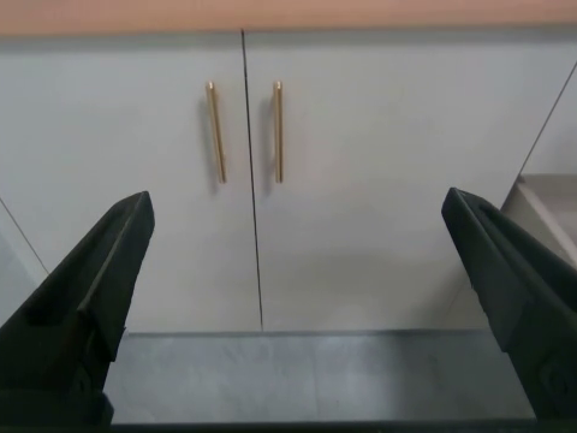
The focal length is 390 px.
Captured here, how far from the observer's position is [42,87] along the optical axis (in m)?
0.448

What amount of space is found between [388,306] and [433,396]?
250mm

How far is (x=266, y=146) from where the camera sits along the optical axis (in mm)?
532

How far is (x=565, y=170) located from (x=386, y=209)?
267mm

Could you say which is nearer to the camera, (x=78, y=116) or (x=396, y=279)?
(x=78, y=116)

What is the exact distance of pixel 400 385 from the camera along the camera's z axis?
892 mm

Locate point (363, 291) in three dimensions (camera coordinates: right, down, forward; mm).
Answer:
(148, 150, 784)

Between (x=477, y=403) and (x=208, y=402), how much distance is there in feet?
1.959

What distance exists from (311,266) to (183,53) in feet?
1.397

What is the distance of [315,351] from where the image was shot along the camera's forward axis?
94.5 cm

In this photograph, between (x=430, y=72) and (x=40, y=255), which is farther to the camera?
(x=40, y=255)

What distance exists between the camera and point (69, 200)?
0.566 meters

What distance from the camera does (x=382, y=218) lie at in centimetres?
64.4

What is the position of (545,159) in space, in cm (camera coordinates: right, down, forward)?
(37.2, -8.3, 57.9)

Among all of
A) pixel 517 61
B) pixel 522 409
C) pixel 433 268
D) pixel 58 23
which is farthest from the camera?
pixel 522 409

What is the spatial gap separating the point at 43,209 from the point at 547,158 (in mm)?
751

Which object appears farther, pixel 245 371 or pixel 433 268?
pixel 245 371

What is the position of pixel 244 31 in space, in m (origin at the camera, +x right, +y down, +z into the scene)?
(-0.049, -0.202, 0.425)

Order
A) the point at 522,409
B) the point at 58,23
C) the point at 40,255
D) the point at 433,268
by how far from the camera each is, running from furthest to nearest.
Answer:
the point at 522,409
the point at 433,268
the point at 40,255
the point at 58,23

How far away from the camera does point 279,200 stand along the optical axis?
0.601 meters

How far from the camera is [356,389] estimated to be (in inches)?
34.87

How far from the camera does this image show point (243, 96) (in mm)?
478

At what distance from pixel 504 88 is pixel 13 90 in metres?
0.597
